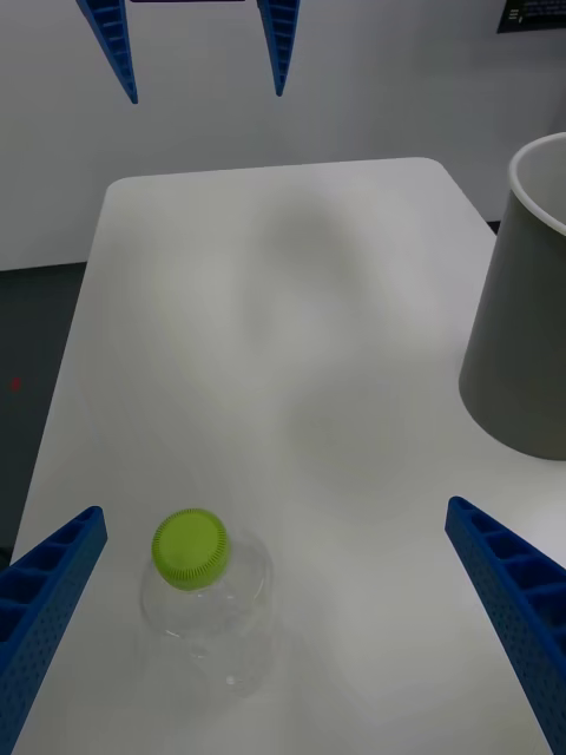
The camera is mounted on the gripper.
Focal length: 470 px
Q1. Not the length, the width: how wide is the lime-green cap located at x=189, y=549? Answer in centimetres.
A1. 3.1 cm

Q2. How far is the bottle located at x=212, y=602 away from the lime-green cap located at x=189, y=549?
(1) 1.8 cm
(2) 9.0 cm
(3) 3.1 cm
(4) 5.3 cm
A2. 3

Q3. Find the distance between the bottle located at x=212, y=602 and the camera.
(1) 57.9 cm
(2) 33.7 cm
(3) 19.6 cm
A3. 3

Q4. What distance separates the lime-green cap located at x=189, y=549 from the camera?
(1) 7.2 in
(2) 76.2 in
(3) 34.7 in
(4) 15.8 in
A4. 1

